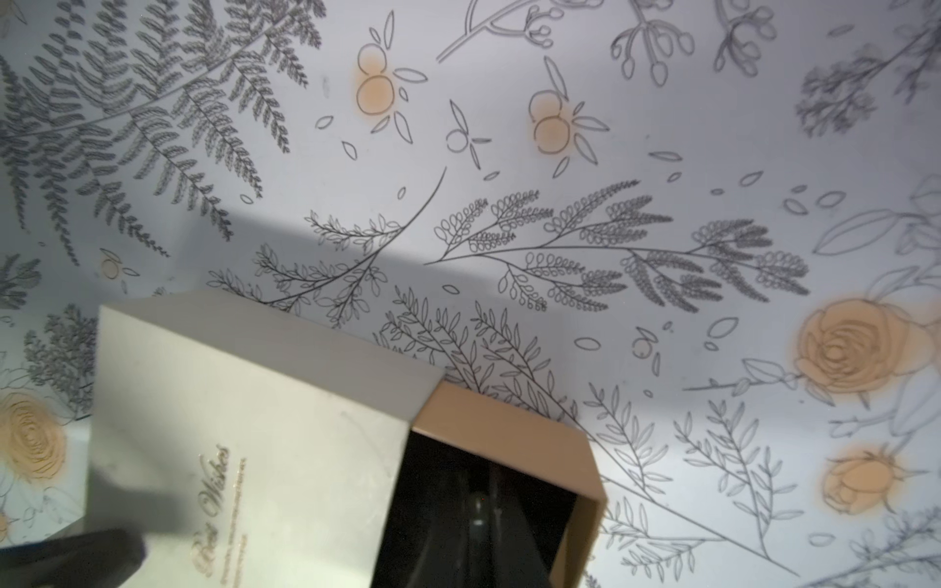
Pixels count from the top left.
Give the fingertip-relative position of the cream drawer-style jewelry box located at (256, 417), gripper frame. Reply in plain English.
0.058m to the left, 0.023m up and 0.001m forward from the fingertips.
